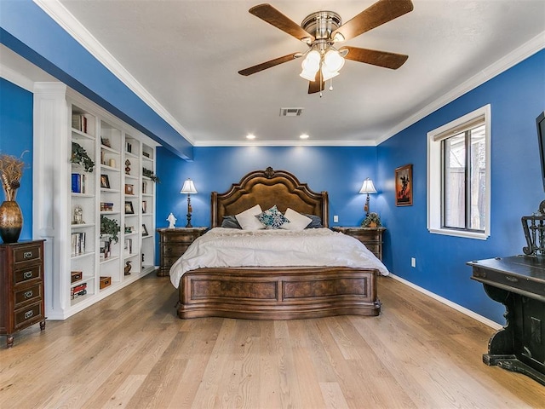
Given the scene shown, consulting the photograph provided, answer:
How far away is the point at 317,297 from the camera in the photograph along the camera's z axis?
129 inches

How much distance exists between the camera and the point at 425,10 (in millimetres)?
2070

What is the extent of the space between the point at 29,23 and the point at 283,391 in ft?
9.05

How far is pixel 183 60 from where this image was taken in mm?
2754

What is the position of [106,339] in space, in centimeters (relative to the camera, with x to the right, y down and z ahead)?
(-146, 119, 269)

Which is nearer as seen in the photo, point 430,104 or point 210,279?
point 210,279

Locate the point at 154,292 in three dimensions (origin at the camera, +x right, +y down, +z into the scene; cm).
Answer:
(-164, 122, 423)

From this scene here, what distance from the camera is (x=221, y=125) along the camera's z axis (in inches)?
190

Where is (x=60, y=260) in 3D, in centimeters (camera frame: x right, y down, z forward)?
(-220, 58, 316)

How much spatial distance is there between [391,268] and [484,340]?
261 cm

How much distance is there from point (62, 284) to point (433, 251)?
435cm

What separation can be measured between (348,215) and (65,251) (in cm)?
459

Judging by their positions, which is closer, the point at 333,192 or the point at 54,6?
the point at 54,6

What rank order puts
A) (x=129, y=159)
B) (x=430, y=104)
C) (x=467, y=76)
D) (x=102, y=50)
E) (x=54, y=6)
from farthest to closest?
(x=129, y=159), (x=430, y=104), (x=467, y=76), (x=102, y=50), (x=54, y=6)

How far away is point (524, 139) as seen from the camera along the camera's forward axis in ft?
8.57

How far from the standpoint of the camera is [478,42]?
248 cm

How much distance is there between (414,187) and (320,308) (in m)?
2.44

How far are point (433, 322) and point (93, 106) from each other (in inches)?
176

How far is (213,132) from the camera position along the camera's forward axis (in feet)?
17.3

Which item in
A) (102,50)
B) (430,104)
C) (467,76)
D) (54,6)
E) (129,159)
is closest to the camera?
(54,6)

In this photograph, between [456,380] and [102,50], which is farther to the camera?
[102,50]

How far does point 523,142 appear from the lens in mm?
2619

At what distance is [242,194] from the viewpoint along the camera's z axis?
19.0 feet
